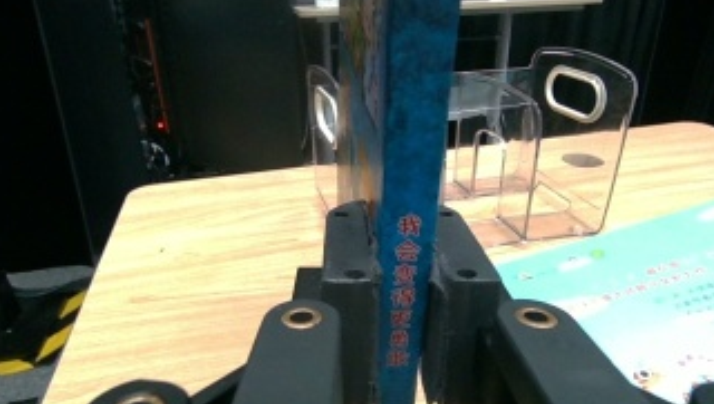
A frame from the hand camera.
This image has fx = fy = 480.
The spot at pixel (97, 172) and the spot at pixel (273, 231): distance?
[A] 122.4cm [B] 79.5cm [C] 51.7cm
A
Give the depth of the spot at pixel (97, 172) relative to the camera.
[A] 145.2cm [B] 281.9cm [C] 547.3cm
A
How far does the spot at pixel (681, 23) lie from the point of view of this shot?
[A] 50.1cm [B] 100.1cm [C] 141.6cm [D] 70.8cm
C
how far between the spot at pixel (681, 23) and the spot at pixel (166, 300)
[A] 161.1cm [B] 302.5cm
A
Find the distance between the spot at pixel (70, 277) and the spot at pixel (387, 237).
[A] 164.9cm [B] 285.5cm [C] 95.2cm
A
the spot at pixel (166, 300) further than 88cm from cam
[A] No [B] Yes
A
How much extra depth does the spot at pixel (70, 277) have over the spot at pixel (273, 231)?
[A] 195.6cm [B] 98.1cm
B
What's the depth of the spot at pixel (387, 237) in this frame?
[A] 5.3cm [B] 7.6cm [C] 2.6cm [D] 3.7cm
B
